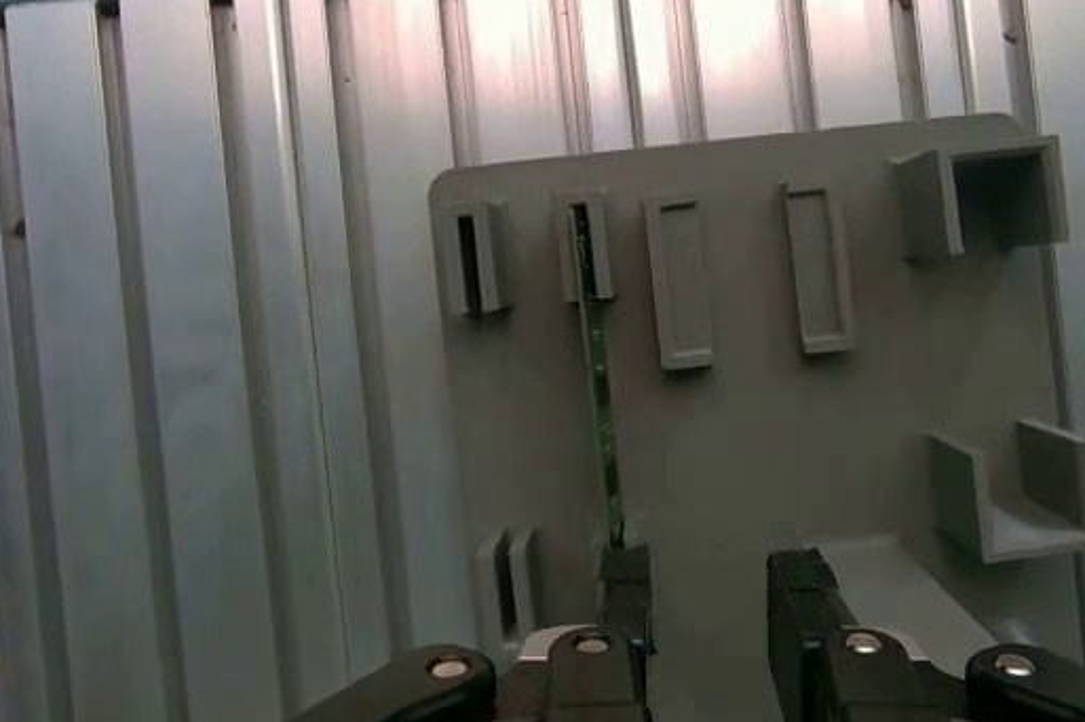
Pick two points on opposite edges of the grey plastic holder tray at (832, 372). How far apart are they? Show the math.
True span: about 20.5 cm
Edge pixels: (462, 477), (1054, 415)
Span in the image = sqrt((1054 - 462)^2 + (477 - 415)^2) = 595 px
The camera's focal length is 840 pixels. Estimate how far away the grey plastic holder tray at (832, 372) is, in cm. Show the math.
Depth = focal length * true span / span in the image = 840 * 20.5 / 595 = 28.9 cm
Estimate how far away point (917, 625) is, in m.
0.216
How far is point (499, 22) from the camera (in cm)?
29.4
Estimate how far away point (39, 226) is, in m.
0.289
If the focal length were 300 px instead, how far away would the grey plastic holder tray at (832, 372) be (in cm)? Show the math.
Depth = focal length * true span / span in the image = 300 * 20.5 / 595 = 10.3 cm
